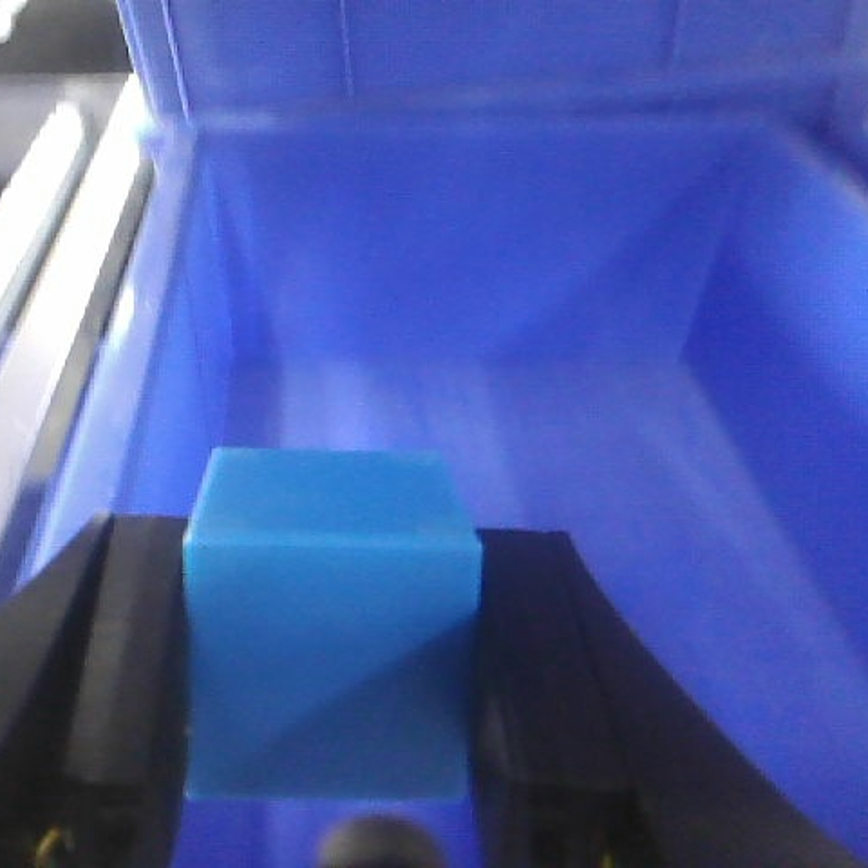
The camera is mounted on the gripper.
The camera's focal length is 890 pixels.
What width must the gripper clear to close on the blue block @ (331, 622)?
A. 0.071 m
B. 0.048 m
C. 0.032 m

C.

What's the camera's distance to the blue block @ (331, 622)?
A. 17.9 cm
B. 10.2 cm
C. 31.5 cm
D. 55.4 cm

B.

